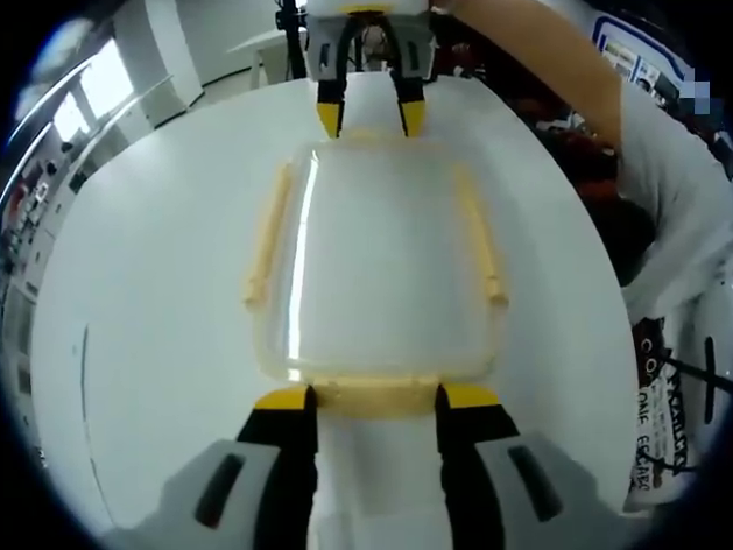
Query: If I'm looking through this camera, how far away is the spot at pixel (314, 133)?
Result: 22.0 cm.
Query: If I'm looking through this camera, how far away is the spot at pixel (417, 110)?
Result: 17.4 cm.
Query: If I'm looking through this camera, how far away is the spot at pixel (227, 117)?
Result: 27.3 cm.
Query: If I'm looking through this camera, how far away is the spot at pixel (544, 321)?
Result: 12.6 cm.
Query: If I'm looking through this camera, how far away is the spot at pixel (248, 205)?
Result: 17.8 cm.
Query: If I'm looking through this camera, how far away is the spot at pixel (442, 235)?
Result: 15.6 cm.
